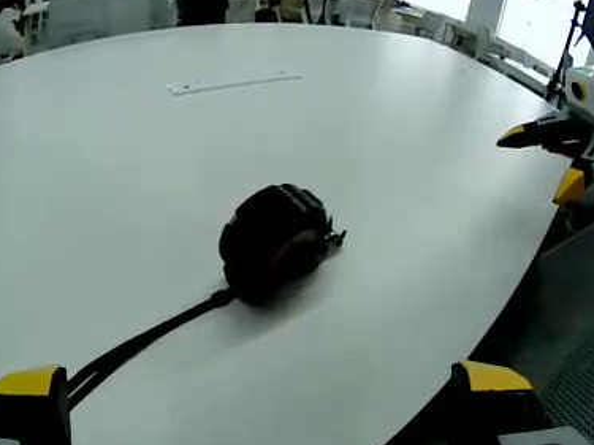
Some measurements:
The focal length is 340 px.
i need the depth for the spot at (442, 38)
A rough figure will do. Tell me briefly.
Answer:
3.6 meters or so.
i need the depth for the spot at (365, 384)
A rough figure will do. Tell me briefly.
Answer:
0.2 meters or so.
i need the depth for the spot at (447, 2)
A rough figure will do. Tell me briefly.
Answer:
4.3 meters or so.
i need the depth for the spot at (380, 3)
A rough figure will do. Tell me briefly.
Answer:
3.2 meters or so.
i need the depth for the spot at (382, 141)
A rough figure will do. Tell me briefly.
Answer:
0.5 meters or so.
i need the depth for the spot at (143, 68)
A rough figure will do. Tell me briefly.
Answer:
0.6 meters or so.
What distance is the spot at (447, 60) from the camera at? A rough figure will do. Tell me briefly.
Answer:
About 1.3 meters.
